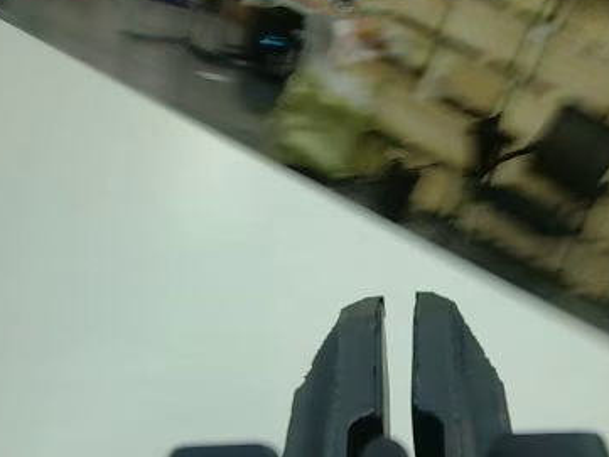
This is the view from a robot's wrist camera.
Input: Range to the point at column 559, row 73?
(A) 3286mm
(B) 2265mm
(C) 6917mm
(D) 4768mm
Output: (B)
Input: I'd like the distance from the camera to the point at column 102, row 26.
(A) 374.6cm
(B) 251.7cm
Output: (A)
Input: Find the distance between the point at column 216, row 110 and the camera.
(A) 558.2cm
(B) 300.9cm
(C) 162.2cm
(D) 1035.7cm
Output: (B)
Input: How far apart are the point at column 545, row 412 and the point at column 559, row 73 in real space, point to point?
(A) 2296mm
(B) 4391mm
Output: (A)
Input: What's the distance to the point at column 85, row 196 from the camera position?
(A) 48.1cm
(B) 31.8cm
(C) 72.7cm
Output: (A)
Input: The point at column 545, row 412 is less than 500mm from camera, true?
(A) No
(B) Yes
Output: (B)
